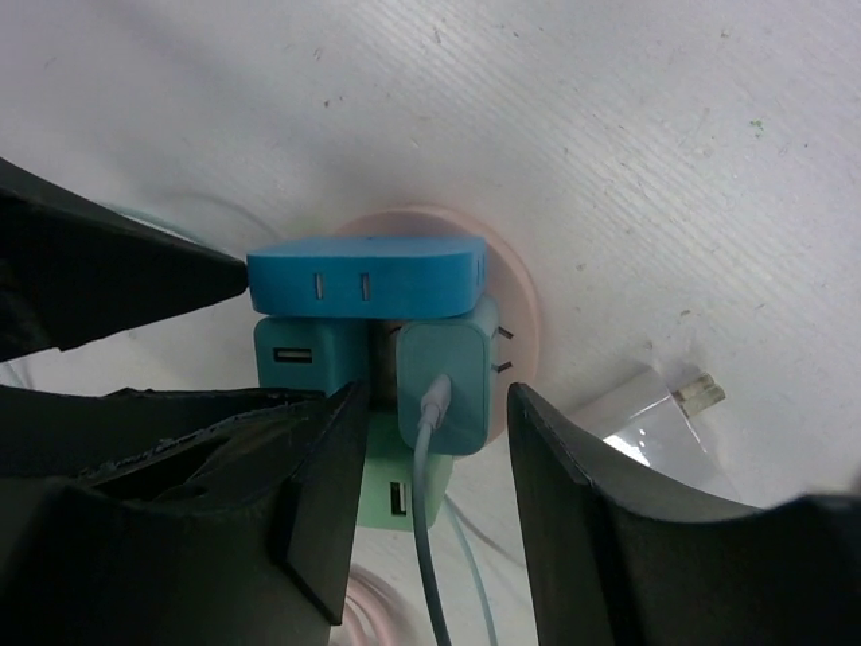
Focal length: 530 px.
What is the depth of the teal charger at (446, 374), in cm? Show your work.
True span ≈ 2.8 cm
Edges: (397, 374), (495, 374)
Span in pixels = 495 - 397 = 98 px
Depth = focal length · true span / span in pixels = 530 · 2.8 / 98 = 15.1 cm
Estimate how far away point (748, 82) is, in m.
0.179
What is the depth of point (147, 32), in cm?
21.0
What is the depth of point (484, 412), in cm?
15.0
